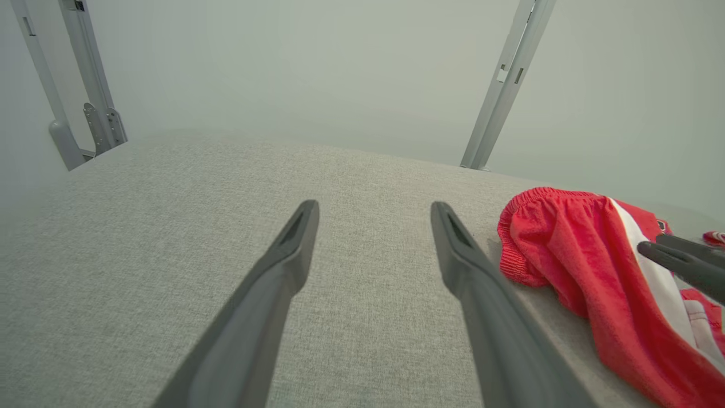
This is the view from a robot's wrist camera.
Tell me: point (381, 119) or point (206, 320), which is nearer the camera?
point (206, 320)
Tell me the distance between the camera and point (503, 234). A rough figure will do. Don't use digits.
twenty-five centimetres
Distance from camera to point (518, 234): does it exceed 30 centimetres?
nope
At what distance from the camera does point (628, 353) appear? A rough figure will do. Don't use digits.
seventeen centimetres
Where along the depth axis is point (210, 51), counting from the camera? A rough figure will do. Don't use digits.
sixty-four centimetres
What's the camera's distance to point (259, 109)? A rough figure will do. Don't use digits.
seventy-one centimetres
